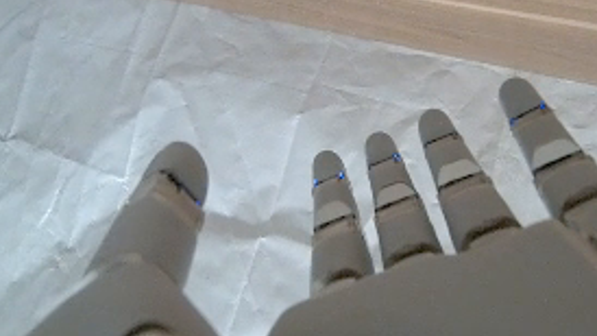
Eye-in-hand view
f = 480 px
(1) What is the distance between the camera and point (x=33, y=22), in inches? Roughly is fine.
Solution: 31 inches
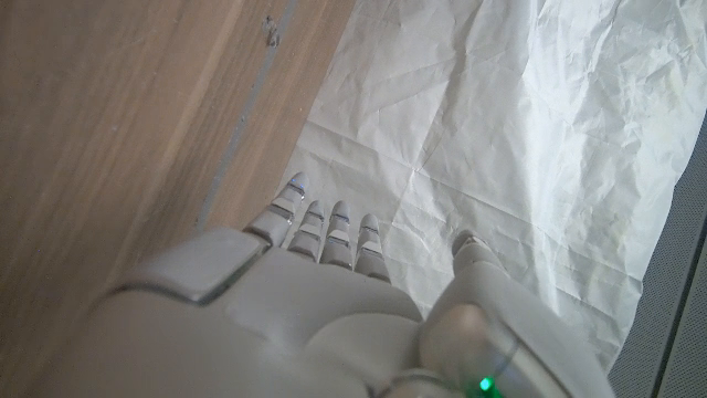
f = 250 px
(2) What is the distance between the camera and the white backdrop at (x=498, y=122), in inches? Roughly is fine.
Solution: 19 inches
